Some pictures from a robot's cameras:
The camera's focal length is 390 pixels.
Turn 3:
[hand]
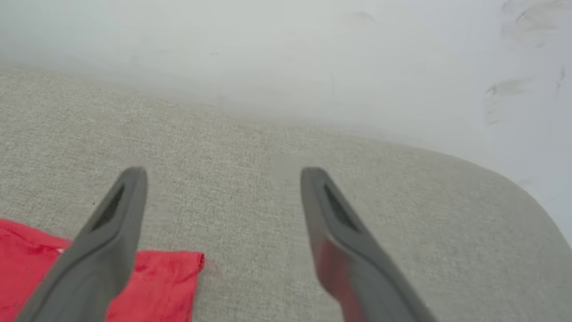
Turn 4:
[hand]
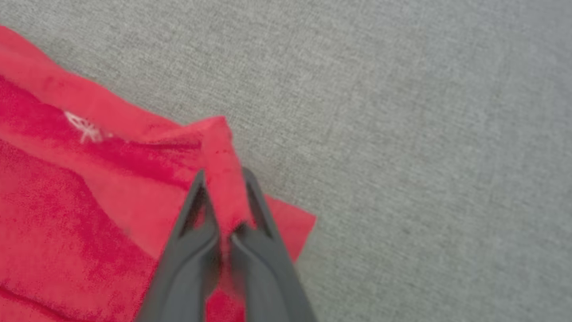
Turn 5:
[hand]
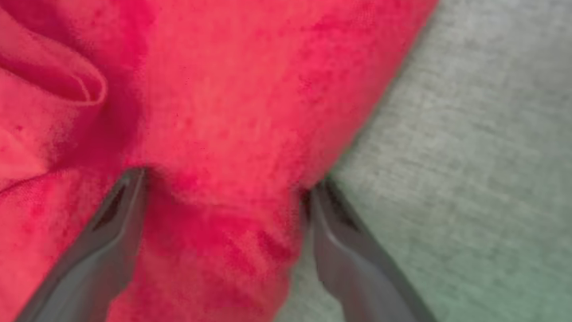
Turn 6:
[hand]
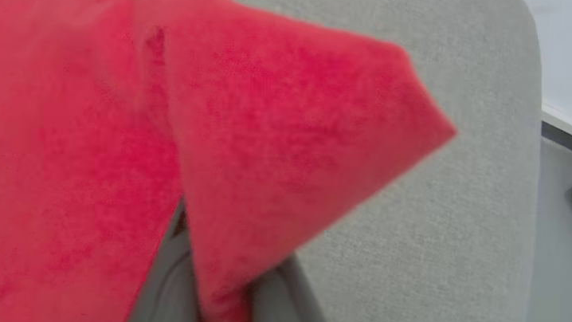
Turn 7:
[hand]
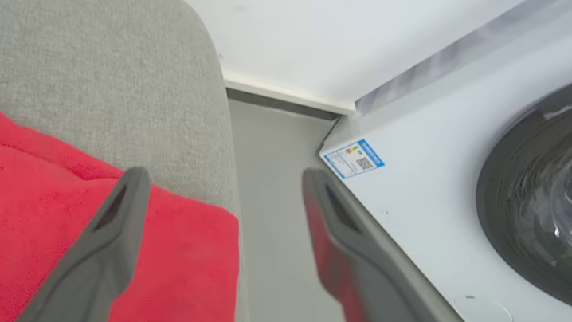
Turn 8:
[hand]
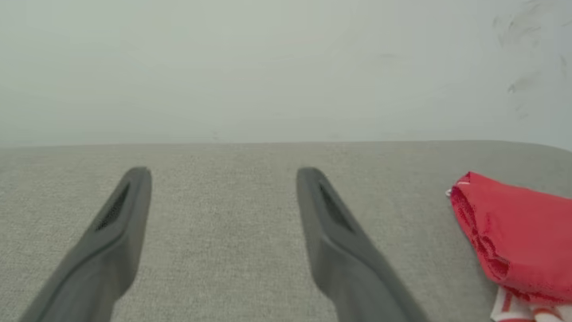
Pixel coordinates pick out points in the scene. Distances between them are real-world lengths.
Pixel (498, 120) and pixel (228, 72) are 43 cm apart.
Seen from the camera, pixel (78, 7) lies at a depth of 57 cm.
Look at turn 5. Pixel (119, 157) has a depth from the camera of 10 cm.
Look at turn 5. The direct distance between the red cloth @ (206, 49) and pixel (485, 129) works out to 7 cm.
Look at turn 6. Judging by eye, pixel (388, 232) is 25 cm from the camera.
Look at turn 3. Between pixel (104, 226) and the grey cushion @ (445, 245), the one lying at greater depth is the grey cushion @ (445, 245).
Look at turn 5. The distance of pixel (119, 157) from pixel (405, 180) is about 8 cm.
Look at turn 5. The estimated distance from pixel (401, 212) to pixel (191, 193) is 5 cm.
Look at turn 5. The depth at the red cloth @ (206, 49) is 10 cm.
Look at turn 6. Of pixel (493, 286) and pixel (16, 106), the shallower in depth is pixel (16, 106).
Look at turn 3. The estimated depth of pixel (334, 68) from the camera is 51 cm.
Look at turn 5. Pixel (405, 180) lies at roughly 10 cm from the camera.
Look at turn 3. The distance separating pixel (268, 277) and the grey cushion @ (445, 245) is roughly 15 cm.
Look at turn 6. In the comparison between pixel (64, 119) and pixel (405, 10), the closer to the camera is pixel (64, 119).
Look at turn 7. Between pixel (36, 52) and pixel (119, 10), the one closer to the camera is pixel (36, 52).
